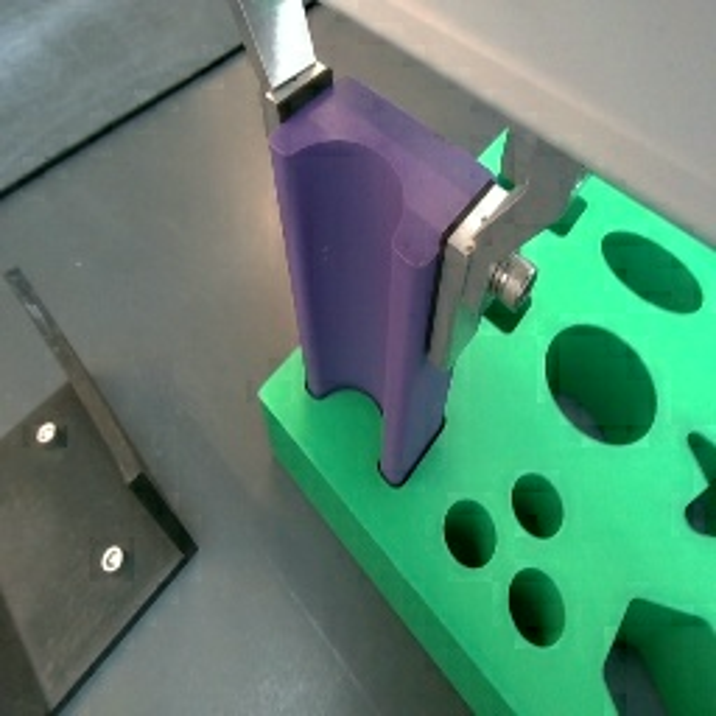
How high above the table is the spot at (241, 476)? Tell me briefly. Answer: It's 0.0 cm up.
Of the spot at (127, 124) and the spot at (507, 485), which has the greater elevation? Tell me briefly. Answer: The spot at (507, 485) is higher.
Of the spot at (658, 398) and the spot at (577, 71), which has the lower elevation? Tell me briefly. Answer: It's the spot at (658, 398).
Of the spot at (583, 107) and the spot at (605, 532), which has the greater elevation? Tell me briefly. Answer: It's the spot at (583, 107).
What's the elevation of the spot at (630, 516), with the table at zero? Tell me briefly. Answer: It's 5.0 cm up.
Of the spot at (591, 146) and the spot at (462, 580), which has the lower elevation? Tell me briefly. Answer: The spot at (462, 580) is lower.
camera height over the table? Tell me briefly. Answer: The camera is at 23.0 cm.
